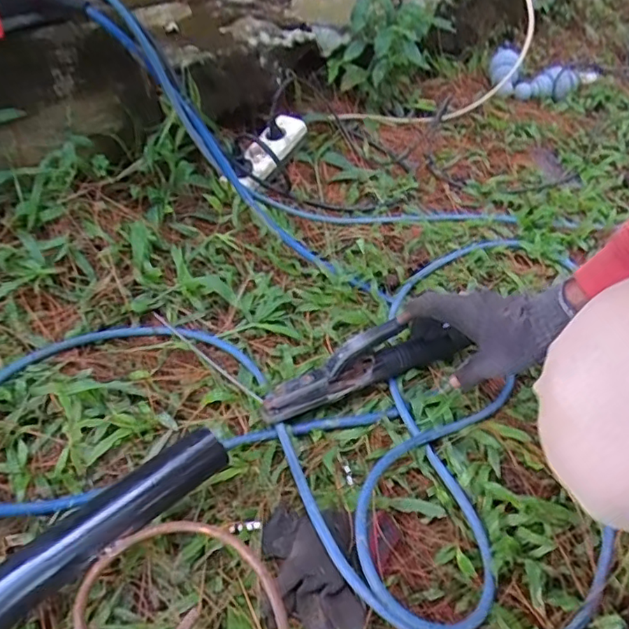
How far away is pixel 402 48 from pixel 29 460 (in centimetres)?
85.9

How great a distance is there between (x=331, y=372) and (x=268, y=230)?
298mm

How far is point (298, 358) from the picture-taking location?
687 mm

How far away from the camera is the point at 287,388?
2.000ft

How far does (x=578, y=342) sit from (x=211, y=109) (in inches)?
29.27

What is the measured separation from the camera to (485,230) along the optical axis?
0.881 metres

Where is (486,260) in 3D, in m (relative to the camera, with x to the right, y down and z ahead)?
(0.256, -0.080, 0.826)

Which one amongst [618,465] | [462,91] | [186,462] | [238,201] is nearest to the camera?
[618,465]

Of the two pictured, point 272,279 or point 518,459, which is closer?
point 518,459

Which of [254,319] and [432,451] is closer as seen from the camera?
[432,451]

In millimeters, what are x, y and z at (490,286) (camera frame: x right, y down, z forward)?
(250, -40, 788)

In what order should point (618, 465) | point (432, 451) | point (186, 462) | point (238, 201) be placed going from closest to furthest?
point (618, 465), point (186, 462), point (432, 451), point (238, 201)

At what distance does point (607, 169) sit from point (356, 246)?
1.710 feet

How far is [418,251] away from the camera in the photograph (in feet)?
2.687

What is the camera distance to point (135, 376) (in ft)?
2.135

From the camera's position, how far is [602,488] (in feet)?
0.915

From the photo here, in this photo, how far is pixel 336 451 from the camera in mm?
599

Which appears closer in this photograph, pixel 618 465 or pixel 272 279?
pixel 618 465

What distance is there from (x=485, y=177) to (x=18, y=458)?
2.720 ft

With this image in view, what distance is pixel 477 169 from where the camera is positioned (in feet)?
3.268

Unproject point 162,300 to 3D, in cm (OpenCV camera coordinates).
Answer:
(-20.0, -1.9, 73.2)

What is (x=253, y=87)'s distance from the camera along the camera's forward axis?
93.6 centimetres

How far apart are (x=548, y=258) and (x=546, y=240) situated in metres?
0.038
